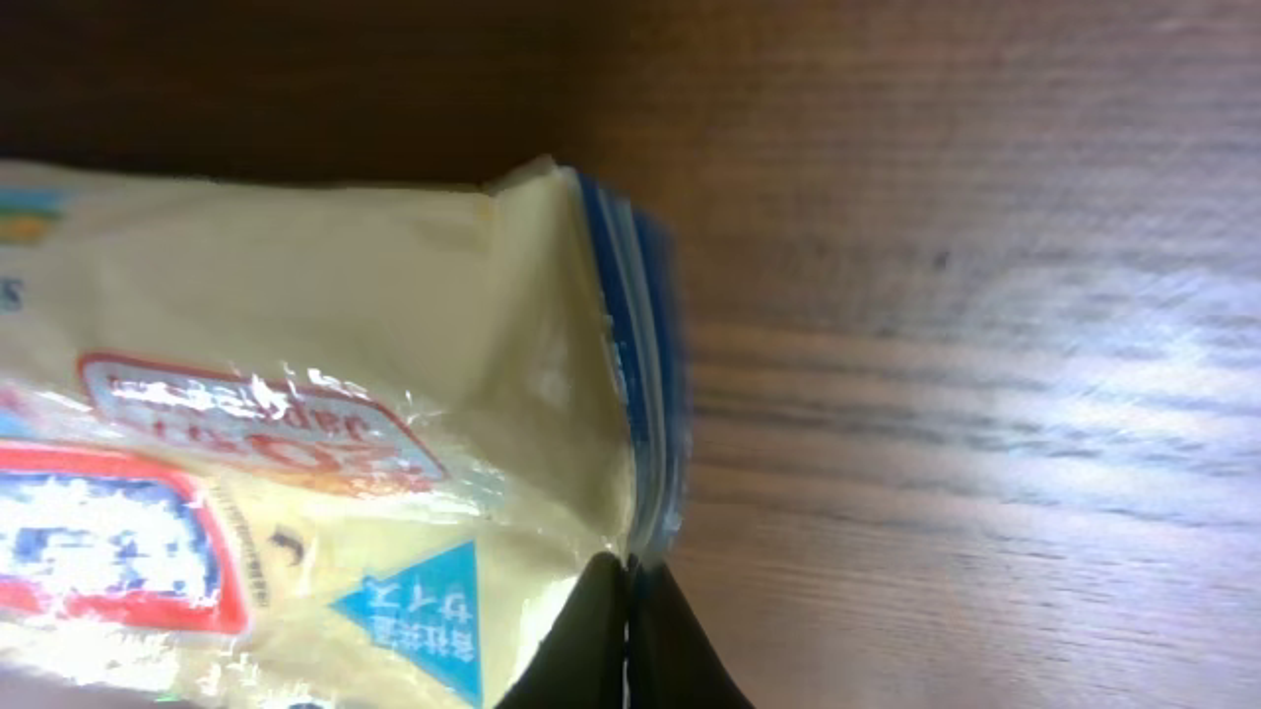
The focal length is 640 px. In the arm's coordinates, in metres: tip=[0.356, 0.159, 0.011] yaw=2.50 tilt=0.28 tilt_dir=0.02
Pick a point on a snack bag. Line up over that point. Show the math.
Snack bag: at (312, 367)
Spot straight below the gripper: (649, 491)
Error right in the image ≈ -0.048 m
Error up in the image ≈ 0.028 m
Image right, in the arm's axes = (cos(yaw), sin(yaw)) = (cos(2.50), sin(2.50)) = (-0.801, 0.598)
Image up, in the arm's axes = (-sin(yaw), cos(yaw)) = (-0.598, -0.801)
Move = error right · image right + error up · image up = -0.048 · (-0.801, 0.598) + 0.028 · (-0.598, -0.801) = (0.022, -0.051) m
New position = tip + move = (0.356, 0.159) + (0.022, -0.051) = (0.378, 0.108) m
Length of the move = √(0.022² + (-0.051)²) = 0.056 m
Already lined up (within 0.02 m)? 0.056 ≥ 0.02, so no
